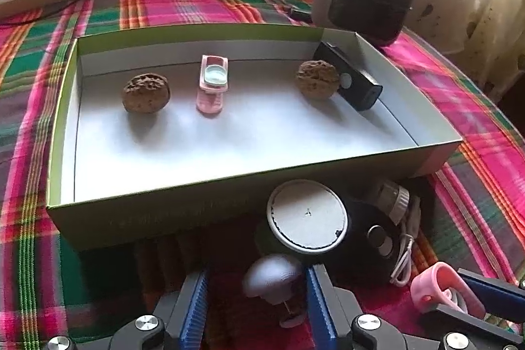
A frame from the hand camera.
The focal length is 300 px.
### With pixel rows counted downward from the top edge, which has the larger row number, the pink clip or the white round lid?
the white round lid

### Does dragging the black disc leftward take it away from the middle of the image?
no

### Should the photographer's focus distance for the white round lid be set nearer or farther compared with that for the pink clip?
nearer

### Would the pink clip lead if the white round lid and the pink clip got reeled in toward the camera together?
no

### If the white round lid is towed to the right on screen, is it being pulled toward the pink clip?
no

### Which way, right or left in the image, would the white round lid be shoved if the pink clip were pushed straight into it?
right

